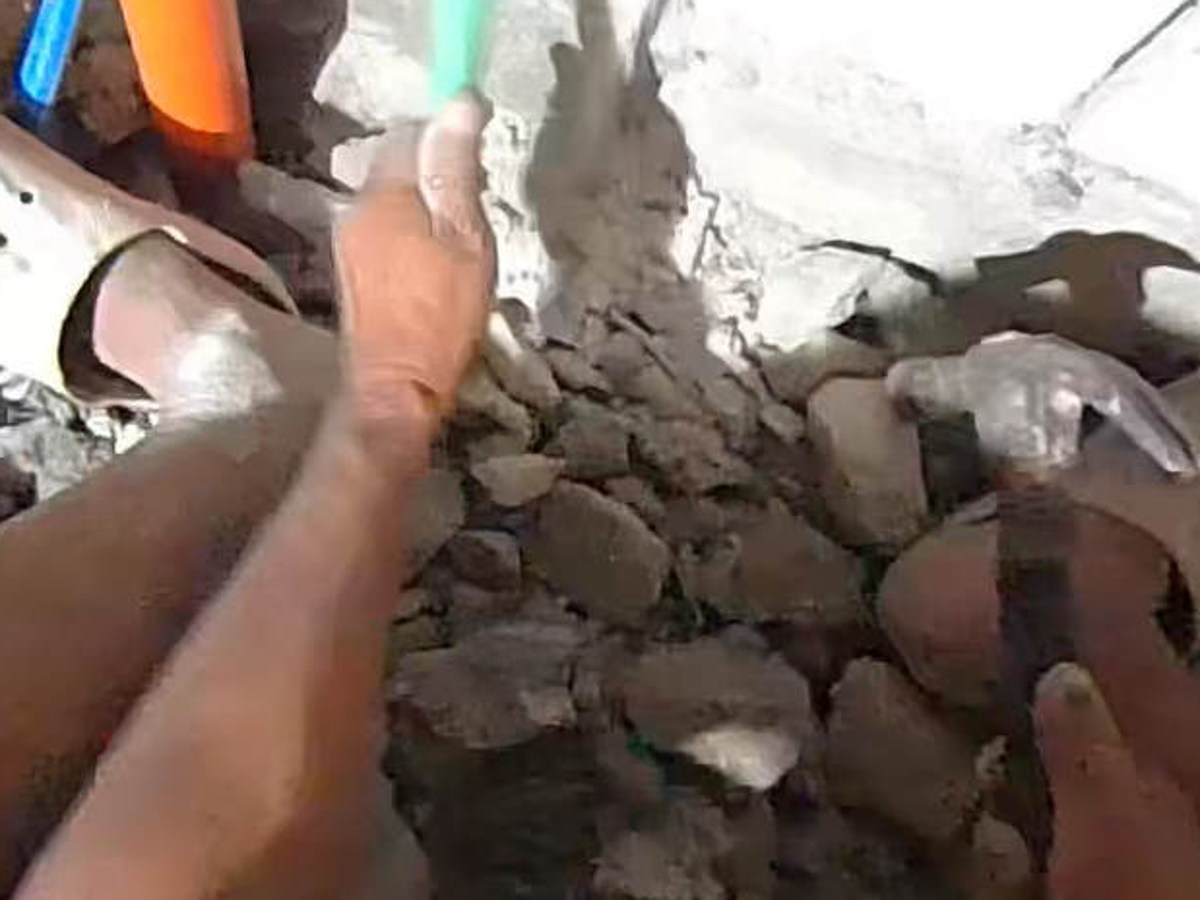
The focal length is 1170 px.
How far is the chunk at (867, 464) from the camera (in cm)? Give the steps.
Endpoints: (851, 377), (884, 551)
Actual size ≈ 10.0 cm
Size in the image = √((884 − 851)² + (551 − 377)²) = 177 px
Depth = focal length × actual size ÷ size in the image = 1170 × 10.0 ÷ 177 = 66.1 cm
